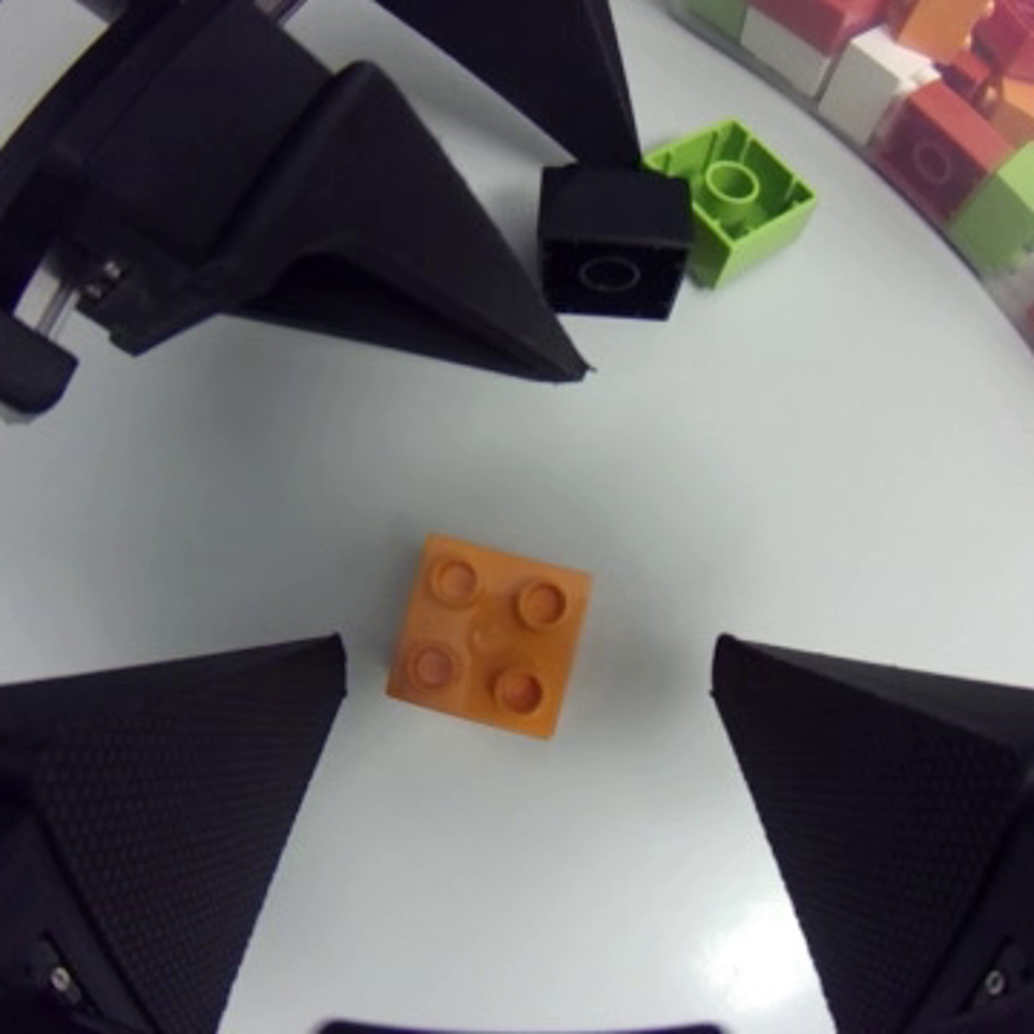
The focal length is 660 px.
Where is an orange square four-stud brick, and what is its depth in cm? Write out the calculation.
Position in the image: (486, 636)
Edge pixels: (405, 614), (572, 658)
Size in the image = sqrt((572 - 405)^2 + (658 - 614)^2) = 173 px
Physical size ≈ 3.1 cm
Depth = focal length * physical size / size in the image = 660 * 3.1 / 173 = 11.8 cm
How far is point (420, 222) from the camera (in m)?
0.079
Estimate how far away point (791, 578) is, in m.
0.135
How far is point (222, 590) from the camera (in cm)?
13.4
